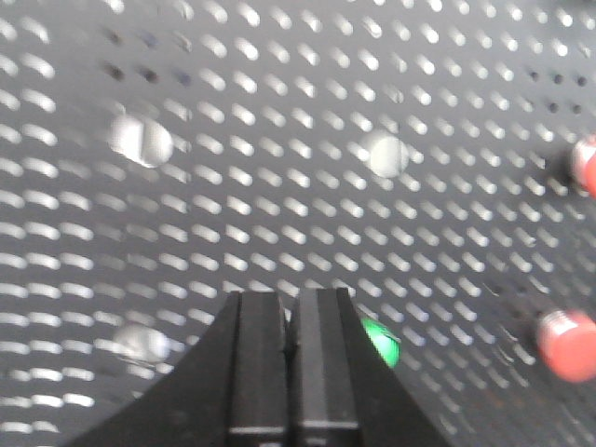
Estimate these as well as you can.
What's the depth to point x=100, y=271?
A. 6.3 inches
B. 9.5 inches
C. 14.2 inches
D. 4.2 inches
B

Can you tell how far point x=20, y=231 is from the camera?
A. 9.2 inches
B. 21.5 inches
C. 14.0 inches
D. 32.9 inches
A

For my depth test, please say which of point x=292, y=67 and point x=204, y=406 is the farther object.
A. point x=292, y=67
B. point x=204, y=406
A

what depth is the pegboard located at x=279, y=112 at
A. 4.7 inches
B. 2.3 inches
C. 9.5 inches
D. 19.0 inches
C

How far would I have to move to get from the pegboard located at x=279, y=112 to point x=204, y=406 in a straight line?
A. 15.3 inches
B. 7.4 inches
B

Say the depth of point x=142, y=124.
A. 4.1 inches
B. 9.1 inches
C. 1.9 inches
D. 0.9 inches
B

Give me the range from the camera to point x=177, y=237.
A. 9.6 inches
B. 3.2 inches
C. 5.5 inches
A

